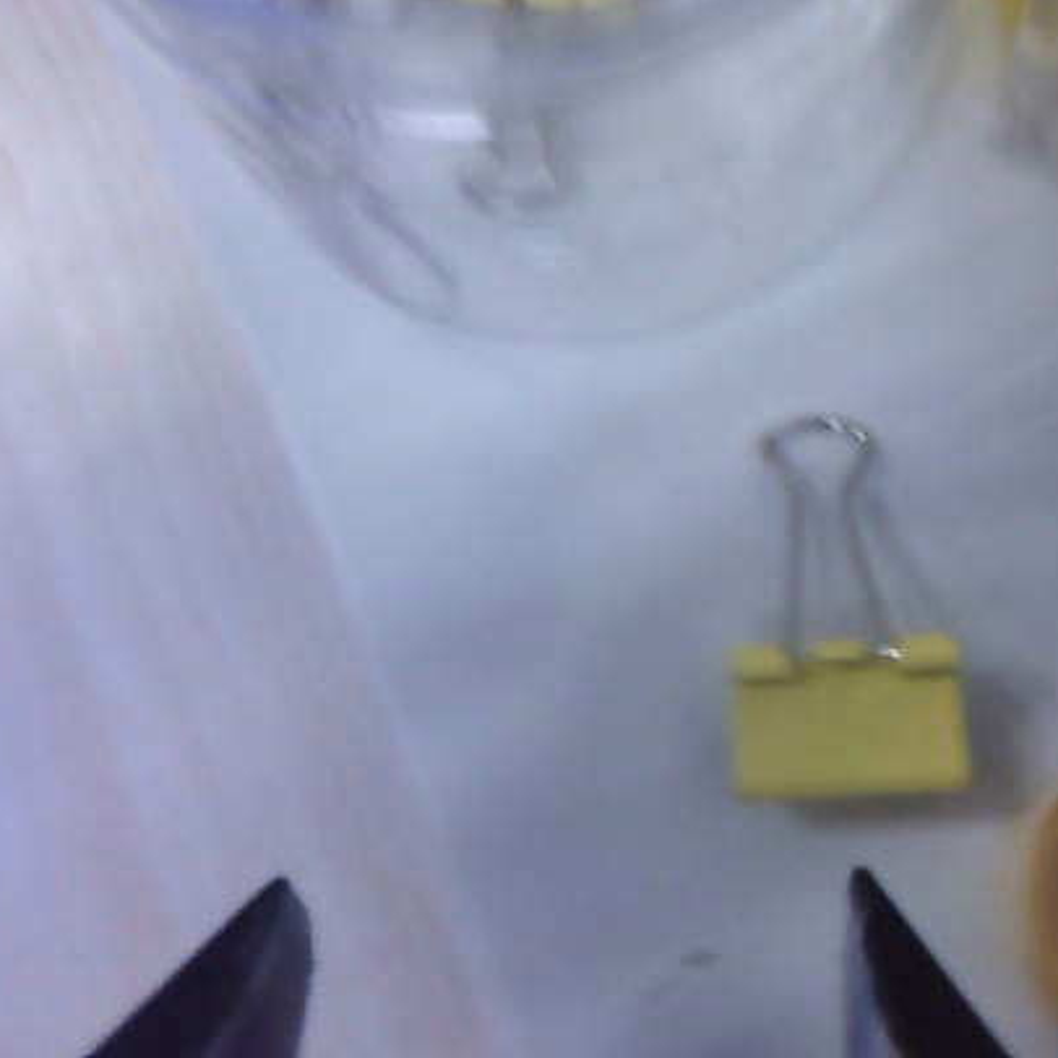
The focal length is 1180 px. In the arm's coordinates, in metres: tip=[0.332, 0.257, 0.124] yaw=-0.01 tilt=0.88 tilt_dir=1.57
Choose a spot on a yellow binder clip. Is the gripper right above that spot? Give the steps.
Yellow binder clip: at (845, 717)
Going straight down, the gripper lands at: (624, 873)
Error right in the picture ≈ 0.025 m
Error up in the picture ≈ 0.017 m
Picture right, in the arm's axes = (cos(yaw), sin(yaw)) = (cos(-0.01), sin(-0.01)) = (1.000, -0.010)
Picture up, in the arm's axes = (-sin(yaw), cos(yaw)) = (0.010, 1.000)
Move = error right × picture right + error up × picture up = 0.025 × (1.000, -0.010) + 0.017 × (0.010, 1.000) = (0.025, 0.017) m
Target = tip + move = (0.332, 0.257) + (0.025, 0.017) = (0.357, 0.274) m
Length of the move = √(0.025² + 0.017²) = 0.030 m
Lined up (within 0.02 m)? 0.030 ≥ 0.02, so no
